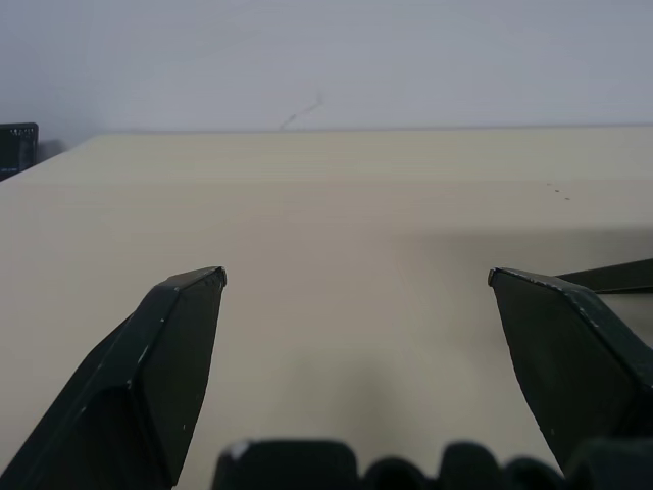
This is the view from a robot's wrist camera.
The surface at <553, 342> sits 76mm from the camera.
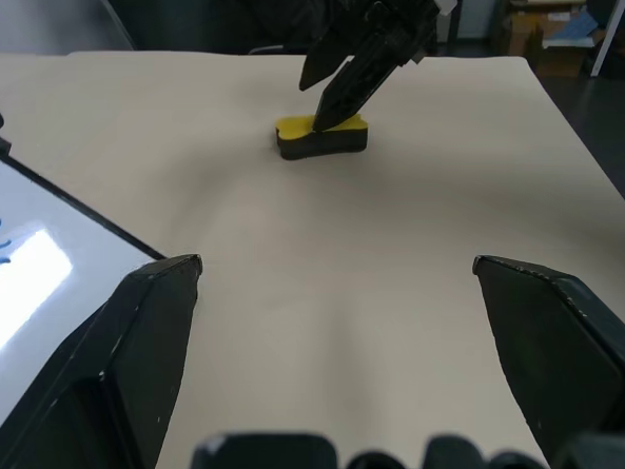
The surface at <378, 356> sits 184mm from the camera.
